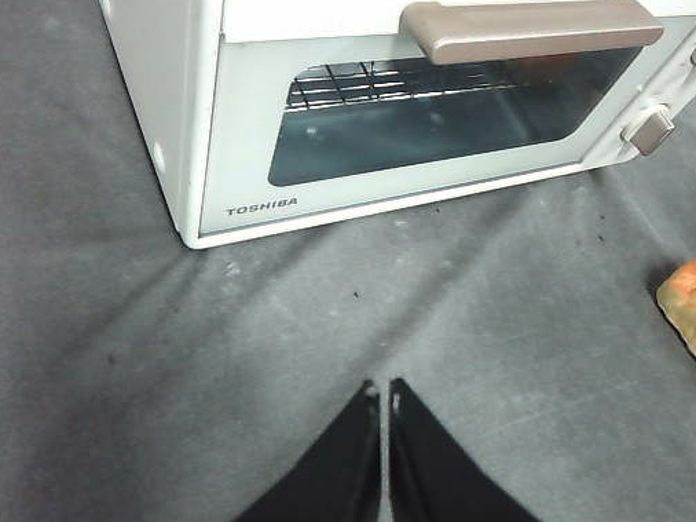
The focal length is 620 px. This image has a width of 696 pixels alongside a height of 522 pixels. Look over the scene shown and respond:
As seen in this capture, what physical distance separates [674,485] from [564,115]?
0.254 m

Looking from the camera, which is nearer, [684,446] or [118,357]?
[118,357]

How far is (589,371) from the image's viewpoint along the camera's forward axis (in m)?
0.413

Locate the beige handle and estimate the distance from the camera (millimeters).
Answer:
[534, 29], 263 millimeters

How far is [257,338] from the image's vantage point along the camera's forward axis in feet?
1.214

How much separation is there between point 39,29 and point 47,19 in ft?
0.039

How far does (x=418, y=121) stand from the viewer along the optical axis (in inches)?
17.92

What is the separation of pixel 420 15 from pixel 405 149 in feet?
0.619

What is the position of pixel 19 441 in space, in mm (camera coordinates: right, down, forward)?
(-156, 86, 312)

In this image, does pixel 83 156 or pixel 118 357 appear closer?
pixel 118 357

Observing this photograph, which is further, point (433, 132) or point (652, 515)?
point (433, 132)

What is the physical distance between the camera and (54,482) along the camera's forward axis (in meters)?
0.306

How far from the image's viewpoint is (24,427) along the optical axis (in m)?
0.315

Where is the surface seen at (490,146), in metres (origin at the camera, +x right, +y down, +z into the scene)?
(0.096, -0.077, 0.413)

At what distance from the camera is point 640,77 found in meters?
0.390

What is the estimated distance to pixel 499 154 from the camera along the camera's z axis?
16.52 inches

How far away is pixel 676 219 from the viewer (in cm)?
52.0

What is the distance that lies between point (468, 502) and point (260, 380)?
0.290m
